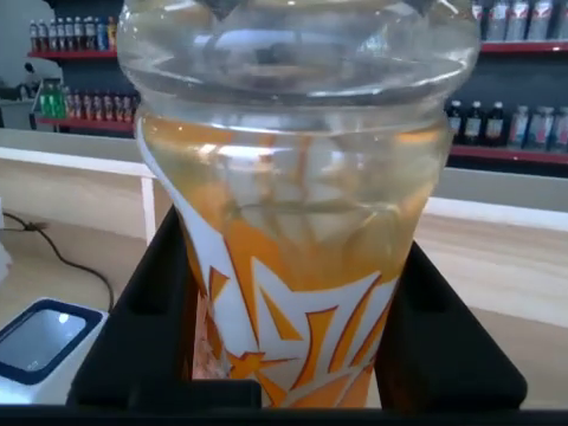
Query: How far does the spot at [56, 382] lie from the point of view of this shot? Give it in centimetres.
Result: 27.3 centimetres
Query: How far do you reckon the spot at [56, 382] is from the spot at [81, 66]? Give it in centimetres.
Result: 248.5 centimetres
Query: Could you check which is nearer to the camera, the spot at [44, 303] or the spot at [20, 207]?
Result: the spot at [44, 303]
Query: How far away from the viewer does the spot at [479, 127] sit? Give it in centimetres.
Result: 161.3 centimetres
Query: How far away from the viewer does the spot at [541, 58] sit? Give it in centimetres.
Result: 161.2 centimetres
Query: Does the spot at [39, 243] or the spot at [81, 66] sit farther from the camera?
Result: the spot at [81, 66]
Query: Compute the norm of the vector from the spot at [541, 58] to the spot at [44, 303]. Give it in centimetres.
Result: 190.6 centimetres
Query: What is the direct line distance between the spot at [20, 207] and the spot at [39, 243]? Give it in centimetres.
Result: 15.9 centimetres
